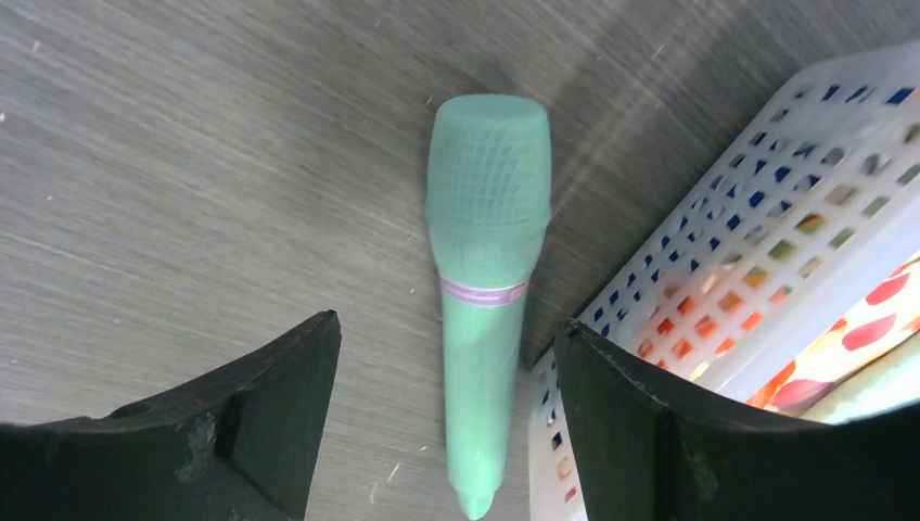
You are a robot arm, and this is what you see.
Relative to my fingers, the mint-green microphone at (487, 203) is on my right.
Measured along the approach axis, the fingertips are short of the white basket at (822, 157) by 2.1 cm.
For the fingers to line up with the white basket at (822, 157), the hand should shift 10.3 cm right.
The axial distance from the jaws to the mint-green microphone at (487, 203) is 3.0 cm.
